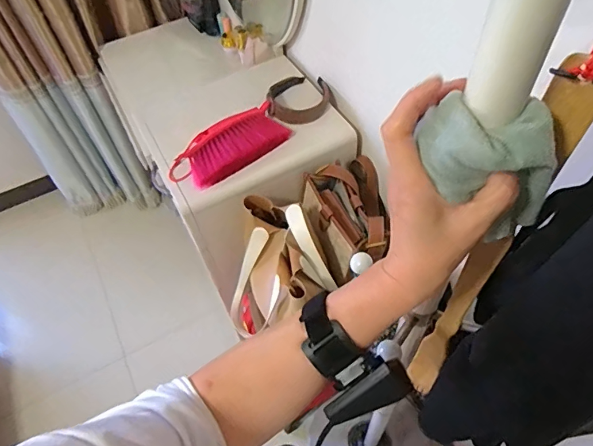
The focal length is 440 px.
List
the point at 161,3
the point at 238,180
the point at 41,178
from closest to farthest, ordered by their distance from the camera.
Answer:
1. the point at 238,180
2. the point at 161,3
3. the point at 41,178

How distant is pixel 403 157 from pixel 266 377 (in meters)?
0.195

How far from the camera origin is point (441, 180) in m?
0.290

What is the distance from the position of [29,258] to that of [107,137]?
0.754 metres

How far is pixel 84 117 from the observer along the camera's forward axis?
1537 mm

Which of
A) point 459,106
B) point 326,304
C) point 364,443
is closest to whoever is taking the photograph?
point 459,106

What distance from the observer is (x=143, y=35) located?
136.9cm

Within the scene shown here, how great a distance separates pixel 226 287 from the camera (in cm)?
97.4

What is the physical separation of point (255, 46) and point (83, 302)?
1542 millimetres

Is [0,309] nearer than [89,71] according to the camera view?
No

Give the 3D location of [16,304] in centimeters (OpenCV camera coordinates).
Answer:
(-127.1, 37.1, 201.3)

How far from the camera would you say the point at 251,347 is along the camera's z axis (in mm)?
358

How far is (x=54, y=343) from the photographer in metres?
2.066

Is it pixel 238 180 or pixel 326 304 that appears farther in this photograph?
pixel 238 180

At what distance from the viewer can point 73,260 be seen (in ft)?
6.549

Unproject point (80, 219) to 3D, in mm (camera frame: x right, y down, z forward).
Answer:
(-933, -15, 1910)

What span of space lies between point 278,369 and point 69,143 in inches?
62.49

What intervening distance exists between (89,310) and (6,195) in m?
0.613

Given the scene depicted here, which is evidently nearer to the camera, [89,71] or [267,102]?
[267,102]

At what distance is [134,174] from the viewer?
1.775 meters

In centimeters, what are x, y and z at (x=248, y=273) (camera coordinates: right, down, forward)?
(-10.3, 10.9, 94.5)

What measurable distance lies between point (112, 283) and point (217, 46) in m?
1.235

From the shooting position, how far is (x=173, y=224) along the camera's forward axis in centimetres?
189.5
